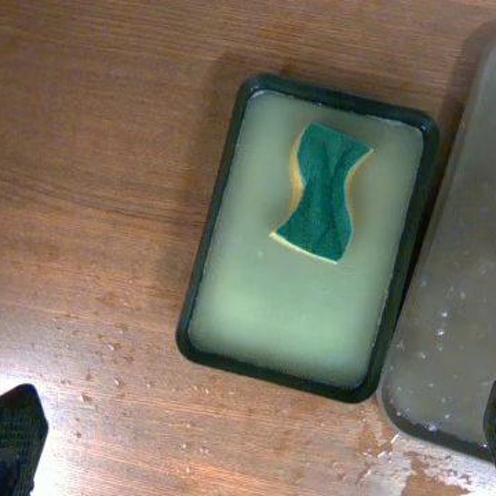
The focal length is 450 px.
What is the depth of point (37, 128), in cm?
45.0
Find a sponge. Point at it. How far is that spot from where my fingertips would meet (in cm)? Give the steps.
Where the fingertips would meet: at (265, 407), depth ~ 9.5 cm
Sponge: at (323, 194), depth ~ 41.8 cm
Ahead = object depth - fingertip depth = 41.8 - 9.5 = 32.3 cm
Right of the fingertips ~ 5.0 cm
Down from the fingertips ~ -8.4 cm
Straight-line distance = sqrt(ahead**2 + right**2 + down**2) = sqrt(32.3**2 + 5.0**2 + (-8.4)**2) = 33.7 cm
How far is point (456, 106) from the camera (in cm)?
44.3
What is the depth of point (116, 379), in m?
0.44
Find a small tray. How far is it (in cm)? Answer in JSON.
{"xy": [193, 295], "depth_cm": 43.2}
